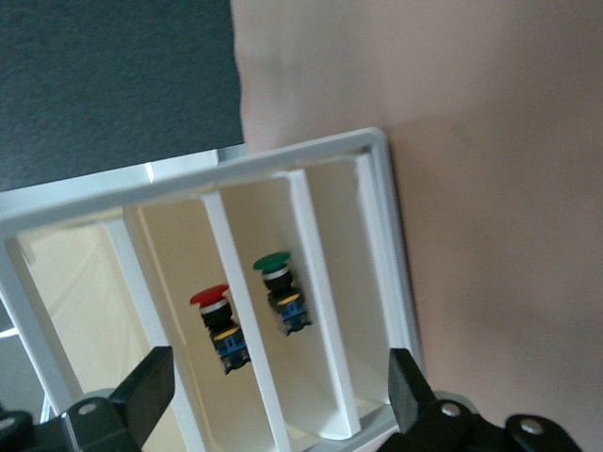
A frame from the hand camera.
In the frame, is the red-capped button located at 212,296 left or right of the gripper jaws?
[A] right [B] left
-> [B] left
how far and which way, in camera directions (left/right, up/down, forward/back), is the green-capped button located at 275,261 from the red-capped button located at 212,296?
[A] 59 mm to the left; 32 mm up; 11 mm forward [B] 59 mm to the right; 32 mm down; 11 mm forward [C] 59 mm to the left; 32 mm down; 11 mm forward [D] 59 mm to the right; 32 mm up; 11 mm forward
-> [D] 59 mm to the right; 32 mm up; 11 mm forward
